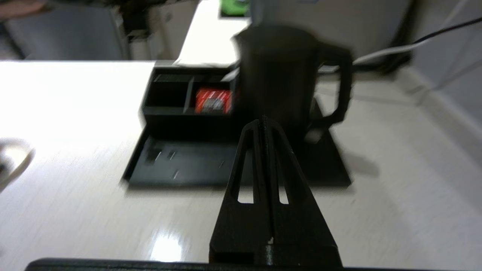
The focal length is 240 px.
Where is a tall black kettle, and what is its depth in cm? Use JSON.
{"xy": [283, 54], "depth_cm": 31.1}
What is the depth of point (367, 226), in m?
0.320
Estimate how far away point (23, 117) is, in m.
0.494
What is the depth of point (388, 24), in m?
0.558
